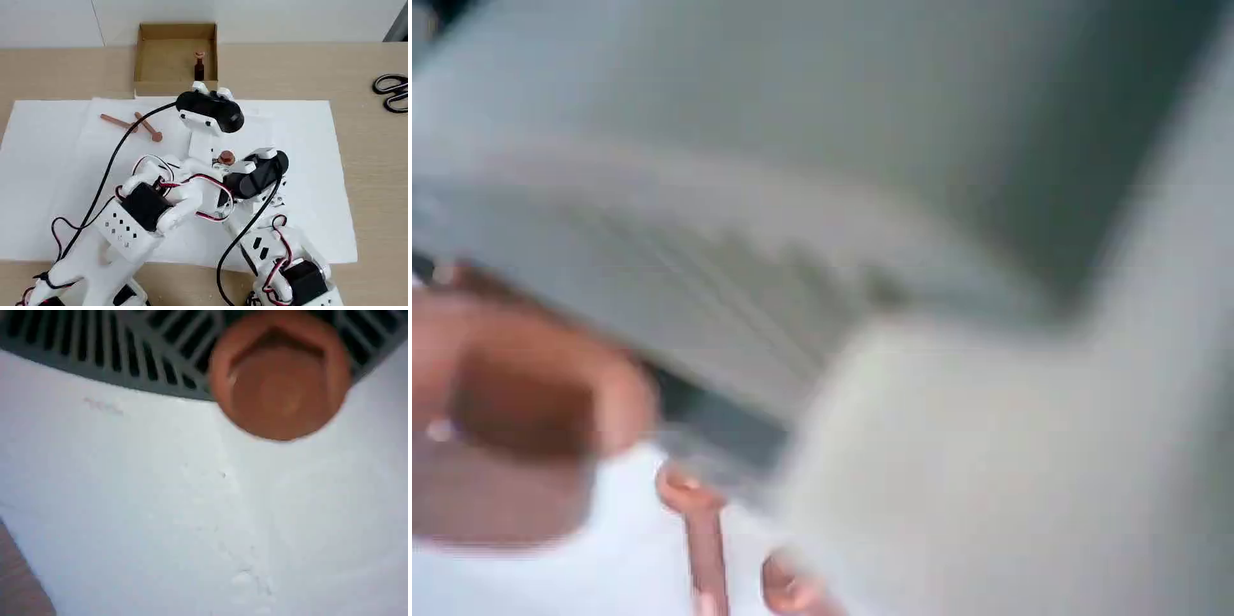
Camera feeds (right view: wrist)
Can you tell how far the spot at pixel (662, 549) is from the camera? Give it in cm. Somewhere near 25 cm.
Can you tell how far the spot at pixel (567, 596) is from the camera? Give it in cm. Somewhere near 24 cm.
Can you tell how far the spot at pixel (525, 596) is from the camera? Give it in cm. Somewhere near 24 cm.
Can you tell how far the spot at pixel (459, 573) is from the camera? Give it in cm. Somewhere near 25 cm.
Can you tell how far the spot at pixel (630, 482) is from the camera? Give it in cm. Somewhere near 27 cm.
